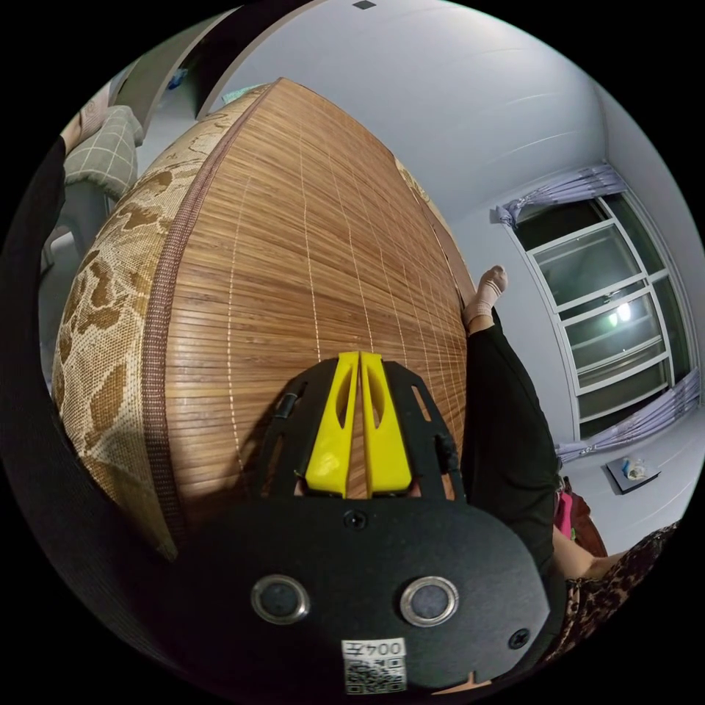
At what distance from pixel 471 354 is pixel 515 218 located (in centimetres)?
360.2

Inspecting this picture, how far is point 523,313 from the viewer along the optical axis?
235.3cm

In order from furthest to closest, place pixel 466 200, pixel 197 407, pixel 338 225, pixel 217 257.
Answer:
1. pixel 466 200
2. pixel 338 225
3. pixel 217 257
4. pixel 197 407

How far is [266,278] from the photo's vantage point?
0.659ft

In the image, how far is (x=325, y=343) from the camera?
9.57 inches

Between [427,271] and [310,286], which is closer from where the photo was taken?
[310,286]

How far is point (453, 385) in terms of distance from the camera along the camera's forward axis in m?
0.565

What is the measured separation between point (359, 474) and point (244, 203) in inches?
14.18

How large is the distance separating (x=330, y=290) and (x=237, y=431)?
0.681 feet

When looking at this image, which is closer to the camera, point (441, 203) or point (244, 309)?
point (244, 309)

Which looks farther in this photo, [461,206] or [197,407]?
[461,206]

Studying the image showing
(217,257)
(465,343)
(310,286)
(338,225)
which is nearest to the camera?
(217,257)

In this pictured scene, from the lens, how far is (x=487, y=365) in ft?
2.152

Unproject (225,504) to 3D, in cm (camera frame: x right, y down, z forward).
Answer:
(-9.9, 11.0, 11.7)

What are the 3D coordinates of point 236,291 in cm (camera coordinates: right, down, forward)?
(-11.2, -6.5, 17.2)

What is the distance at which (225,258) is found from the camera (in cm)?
16.8

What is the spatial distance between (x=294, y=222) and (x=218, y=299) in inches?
6.99

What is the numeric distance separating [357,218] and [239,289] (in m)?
0.358

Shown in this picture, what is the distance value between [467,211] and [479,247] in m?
0.831

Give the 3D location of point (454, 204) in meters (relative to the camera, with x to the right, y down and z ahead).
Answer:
(1.645, -2.578, 2.646)

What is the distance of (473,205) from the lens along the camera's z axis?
2632 mm

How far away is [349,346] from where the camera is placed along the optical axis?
10.79 inches

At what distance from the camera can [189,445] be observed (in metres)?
0.113
